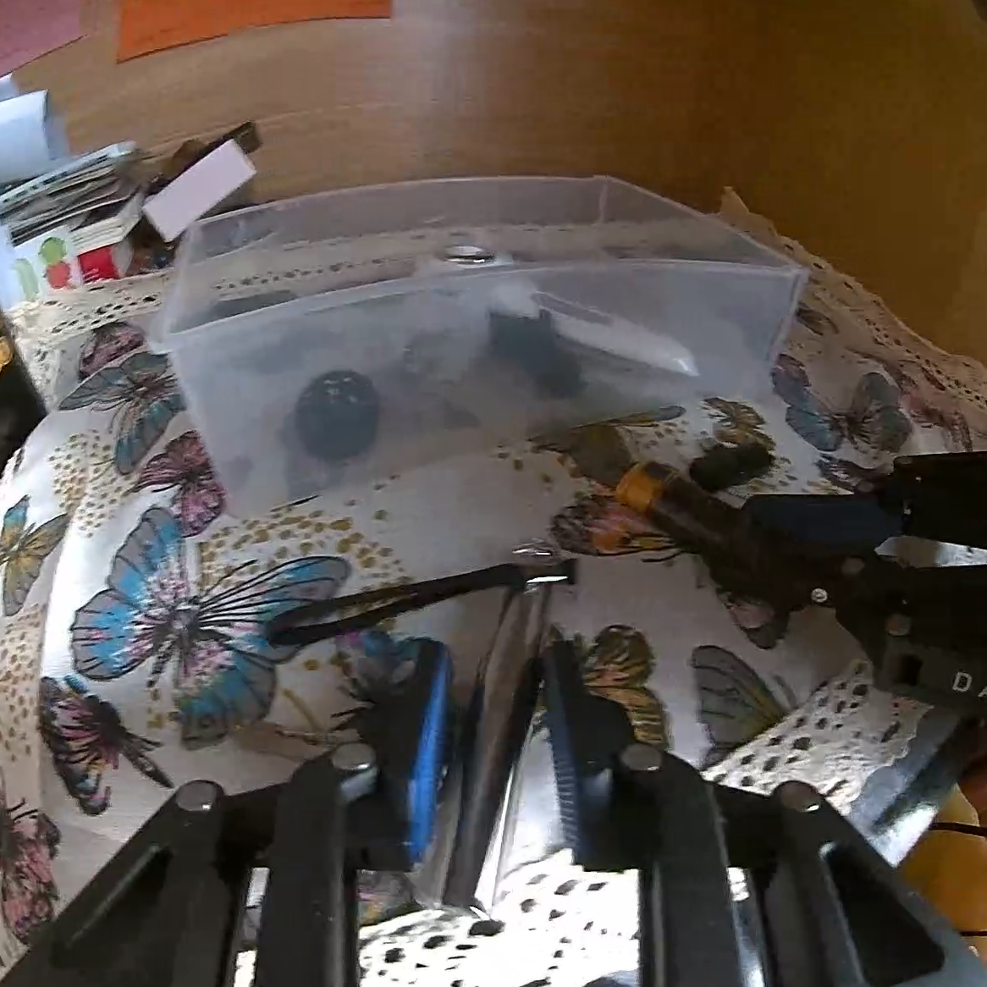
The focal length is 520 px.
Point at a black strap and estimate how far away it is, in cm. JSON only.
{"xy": [294, 628], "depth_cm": 13.9}
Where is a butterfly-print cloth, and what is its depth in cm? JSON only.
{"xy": [110, 666], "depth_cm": 12.0}
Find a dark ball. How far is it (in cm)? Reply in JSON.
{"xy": [336, 406], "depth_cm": 14.9}
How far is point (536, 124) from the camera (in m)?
0.350
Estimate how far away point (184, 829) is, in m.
0.056
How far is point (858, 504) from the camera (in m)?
0.140
